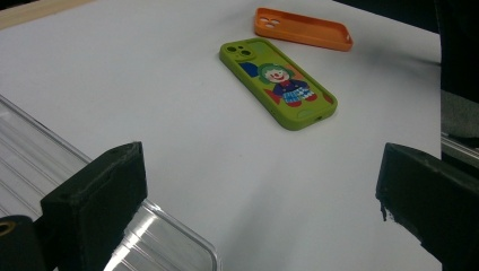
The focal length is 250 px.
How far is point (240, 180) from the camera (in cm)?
20.3
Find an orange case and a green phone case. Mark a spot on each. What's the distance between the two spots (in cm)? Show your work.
Orange case: pixel (280, 25), depth ≈ 38.7 cm
Green phone case: pixel (299, 104), depth ≈ 25.8 cm
Offset across the image ≈ 14.2 cm
Depth offset = 38.7 - 25.8 = 12.9 cm
Total distance = sqrt(offset across the image^2 + depth offset^2) = sqrt(14.2^2 + 12.9^2) = 19.2 cm
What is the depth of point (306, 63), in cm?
33.2
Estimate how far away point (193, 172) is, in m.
0.201
